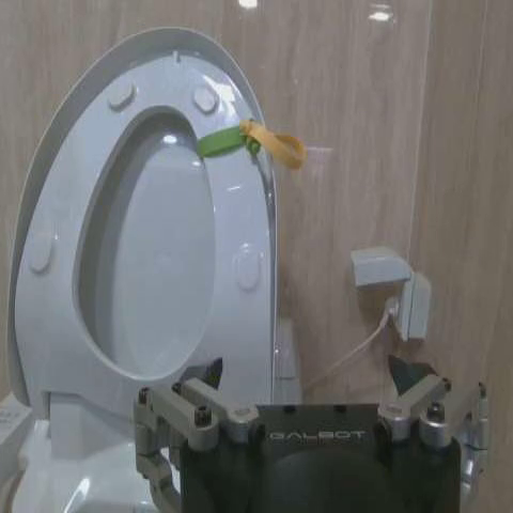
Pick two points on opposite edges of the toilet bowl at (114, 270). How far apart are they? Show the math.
Real span ≈ 38.2 cm
Edges: (11, 273), (276, 266)
Span in the image = √((276 − 11)² + (273 − 266)²) = 265 px
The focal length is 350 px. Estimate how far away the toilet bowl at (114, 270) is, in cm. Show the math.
Distance from the camera = focal length × real span / span in the image = 350 × 38.2 / 265 = 50.5 cm
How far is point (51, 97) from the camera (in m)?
0.795
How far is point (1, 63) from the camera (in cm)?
78.8
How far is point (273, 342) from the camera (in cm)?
48.0
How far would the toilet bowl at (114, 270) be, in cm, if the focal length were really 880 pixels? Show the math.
Distance from the camera = focal length × real span / span in the image = 880 × 38.2 / 265 = 126.9 cm
